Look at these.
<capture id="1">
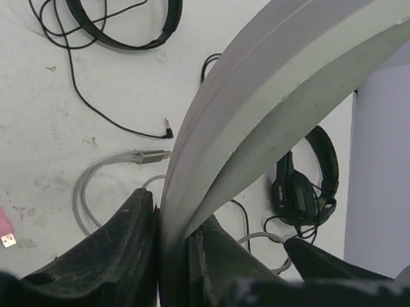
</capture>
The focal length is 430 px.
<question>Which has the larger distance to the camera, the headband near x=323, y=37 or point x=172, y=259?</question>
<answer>point x=172, y=259</answer>
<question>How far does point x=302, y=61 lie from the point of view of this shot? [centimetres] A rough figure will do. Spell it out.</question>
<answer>nine centimetres</answer>
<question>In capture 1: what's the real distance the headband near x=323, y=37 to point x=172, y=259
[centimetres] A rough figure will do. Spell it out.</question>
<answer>six centimetres</answer>
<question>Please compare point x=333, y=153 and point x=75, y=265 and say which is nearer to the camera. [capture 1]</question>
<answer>point x=75, y=265</answer>
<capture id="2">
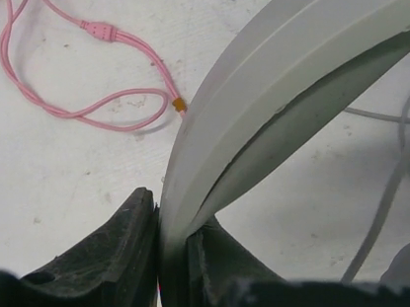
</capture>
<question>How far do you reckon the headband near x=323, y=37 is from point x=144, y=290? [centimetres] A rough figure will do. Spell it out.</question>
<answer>seven centimetres</answer>
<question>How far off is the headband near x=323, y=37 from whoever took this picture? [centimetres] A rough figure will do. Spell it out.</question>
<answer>eight centimetres</answer>
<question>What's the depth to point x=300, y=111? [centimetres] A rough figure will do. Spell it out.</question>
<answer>ten centimetres</answer>
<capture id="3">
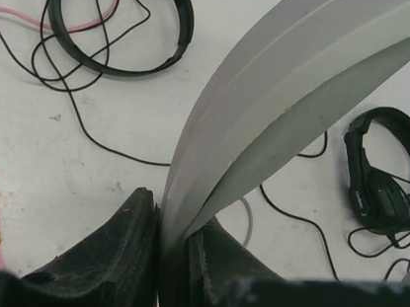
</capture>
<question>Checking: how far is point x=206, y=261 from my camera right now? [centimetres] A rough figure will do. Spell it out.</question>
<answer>nine centimetres</answer>
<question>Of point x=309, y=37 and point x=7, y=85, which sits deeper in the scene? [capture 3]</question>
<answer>point x=7, y=85</answer>
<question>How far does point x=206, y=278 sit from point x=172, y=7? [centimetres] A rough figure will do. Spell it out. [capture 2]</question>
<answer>thirty-seven centimetres</answer>
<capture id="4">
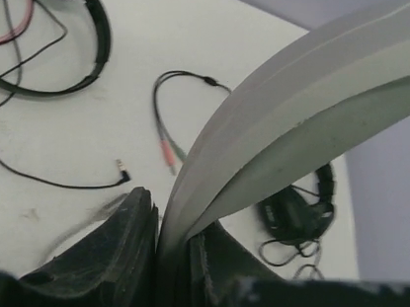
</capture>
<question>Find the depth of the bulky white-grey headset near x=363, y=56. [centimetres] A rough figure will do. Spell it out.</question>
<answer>eight centimetres</answer>
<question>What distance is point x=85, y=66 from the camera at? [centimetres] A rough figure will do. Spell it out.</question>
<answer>forty-nine centimetres</answer>
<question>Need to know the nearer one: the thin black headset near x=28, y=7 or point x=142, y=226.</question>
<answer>point x=142, y=226</answer>
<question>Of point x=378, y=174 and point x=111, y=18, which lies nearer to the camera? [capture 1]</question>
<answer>point x=111, y=18</answer>
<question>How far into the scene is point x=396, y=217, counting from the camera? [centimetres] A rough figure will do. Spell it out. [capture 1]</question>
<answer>eighty-seven centimetres</answer>
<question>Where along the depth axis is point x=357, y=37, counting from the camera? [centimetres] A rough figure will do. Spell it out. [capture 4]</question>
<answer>eight centimetres</answer>
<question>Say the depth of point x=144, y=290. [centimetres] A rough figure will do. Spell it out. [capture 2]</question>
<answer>ten centimetres</answer>
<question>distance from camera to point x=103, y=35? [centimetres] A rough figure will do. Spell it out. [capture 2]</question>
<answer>forty centimetres</answer>
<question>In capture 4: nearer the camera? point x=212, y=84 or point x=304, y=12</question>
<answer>point x=212, y=84</answer>
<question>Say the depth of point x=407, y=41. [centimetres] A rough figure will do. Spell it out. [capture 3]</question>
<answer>nine centimetres</answer>
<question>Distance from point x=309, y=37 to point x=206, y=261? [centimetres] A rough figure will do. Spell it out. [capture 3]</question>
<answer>five centimetres</answer>
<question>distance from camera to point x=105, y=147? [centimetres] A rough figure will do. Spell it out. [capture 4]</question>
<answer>forty-nine centimetres</answer>
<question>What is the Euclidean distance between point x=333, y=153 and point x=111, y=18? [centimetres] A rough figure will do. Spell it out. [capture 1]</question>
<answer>forty-seven centimetres</answer>
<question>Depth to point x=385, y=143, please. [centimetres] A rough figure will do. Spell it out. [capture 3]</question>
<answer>sixty-seven centimetres</answer>
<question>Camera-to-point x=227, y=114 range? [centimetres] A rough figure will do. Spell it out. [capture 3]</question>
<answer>nine centimetres</answer>
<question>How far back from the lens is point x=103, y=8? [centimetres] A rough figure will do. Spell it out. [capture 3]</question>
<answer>forty-seven centimetres</answer>
